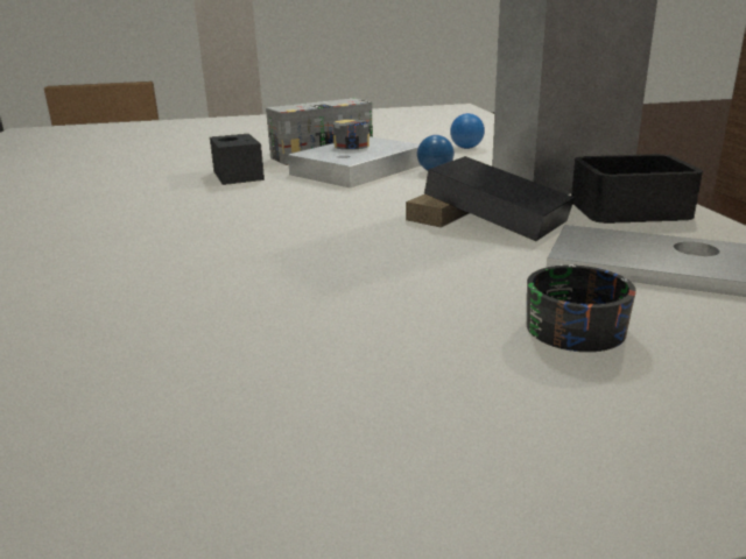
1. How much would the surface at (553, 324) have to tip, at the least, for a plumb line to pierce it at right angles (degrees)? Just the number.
87
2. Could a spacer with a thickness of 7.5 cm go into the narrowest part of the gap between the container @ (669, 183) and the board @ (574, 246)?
nope
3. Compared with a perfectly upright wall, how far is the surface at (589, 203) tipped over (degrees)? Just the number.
0
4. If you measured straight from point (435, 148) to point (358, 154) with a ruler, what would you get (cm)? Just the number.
8.1
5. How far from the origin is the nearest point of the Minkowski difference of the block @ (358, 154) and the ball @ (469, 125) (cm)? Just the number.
7.5
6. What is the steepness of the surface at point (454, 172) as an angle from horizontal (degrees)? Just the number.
11
